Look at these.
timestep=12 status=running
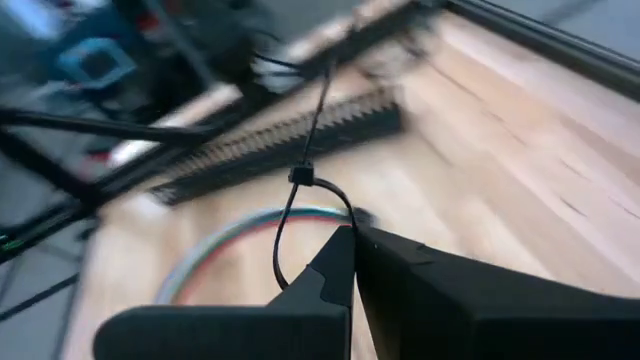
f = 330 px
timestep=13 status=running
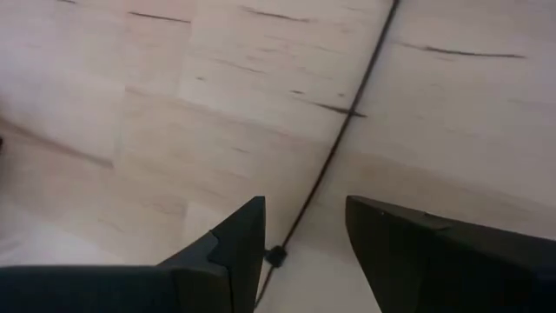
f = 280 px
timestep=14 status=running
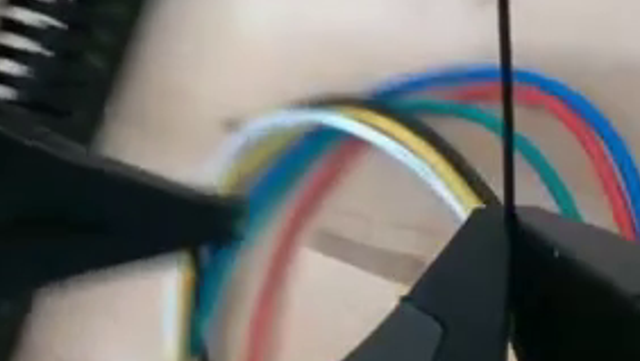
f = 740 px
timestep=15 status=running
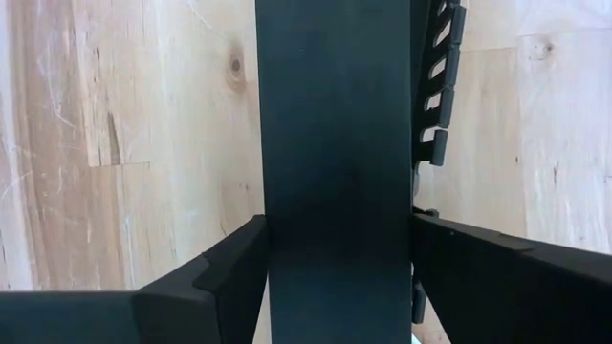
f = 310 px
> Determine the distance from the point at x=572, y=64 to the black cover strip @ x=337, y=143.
138 mm
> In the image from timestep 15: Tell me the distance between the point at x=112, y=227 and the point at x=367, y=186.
142 mm
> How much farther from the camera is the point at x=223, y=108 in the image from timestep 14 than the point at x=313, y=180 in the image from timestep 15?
235 mm
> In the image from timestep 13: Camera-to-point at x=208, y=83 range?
120 mm
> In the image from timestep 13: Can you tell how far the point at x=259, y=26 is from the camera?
111 mm
